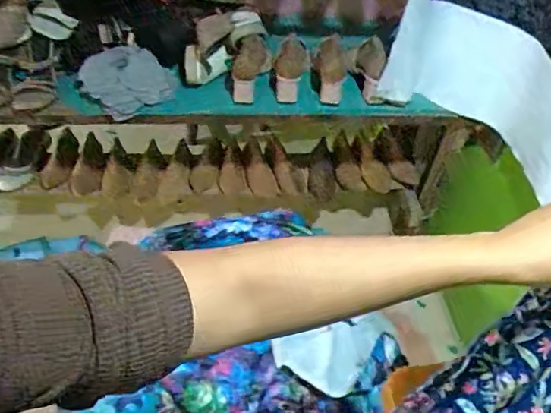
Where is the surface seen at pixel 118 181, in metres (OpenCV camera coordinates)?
(-0.448, -0.073, 1.609)

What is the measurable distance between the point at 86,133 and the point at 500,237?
4.537 feet

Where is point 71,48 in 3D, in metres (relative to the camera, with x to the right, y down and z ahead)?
(-0.478, -0.369, 1.319)

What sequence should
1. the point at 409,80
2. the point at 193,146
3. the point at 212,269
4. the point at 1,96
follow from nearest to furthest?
the point at 212,269, the point at 1,96, the point at 409,80, the point at 193,146

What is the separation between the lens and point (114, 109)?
1.24 m

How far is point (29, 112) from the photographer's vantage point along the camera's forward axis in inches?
48.52

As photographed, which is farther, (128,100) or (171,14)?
(171,14)

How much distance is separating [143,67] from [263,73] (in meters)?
0.27

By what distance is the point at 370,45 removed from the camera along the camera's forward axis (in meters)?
1.26

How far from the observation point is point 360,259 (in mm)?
401

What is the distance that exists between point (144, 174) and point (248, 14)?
571 mm

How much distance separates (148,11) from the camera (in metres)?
1.33

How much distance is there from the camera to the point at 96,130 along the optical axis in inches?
64.20

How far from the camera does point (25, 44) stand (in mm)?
1324

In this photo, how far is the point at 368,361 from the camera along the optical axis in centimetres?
94.3

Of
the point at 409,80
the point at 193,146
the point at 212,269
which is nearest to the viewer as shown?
the point at 212,269

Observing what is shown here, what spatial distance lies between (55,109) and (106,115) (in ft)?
0.36

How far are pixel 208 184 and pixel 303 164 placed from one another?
294mm

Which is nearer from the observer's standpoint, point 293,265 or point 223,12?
point 293,265

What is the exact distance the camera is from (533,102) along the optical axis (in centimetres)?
127.3

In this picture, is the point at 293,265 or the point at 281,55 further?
the point at 281,55

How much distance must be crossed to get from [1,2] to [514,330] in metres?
1.31

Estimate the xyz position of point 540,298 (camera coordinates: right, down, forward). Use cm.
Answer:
(22.3, 7.7, 47.2)
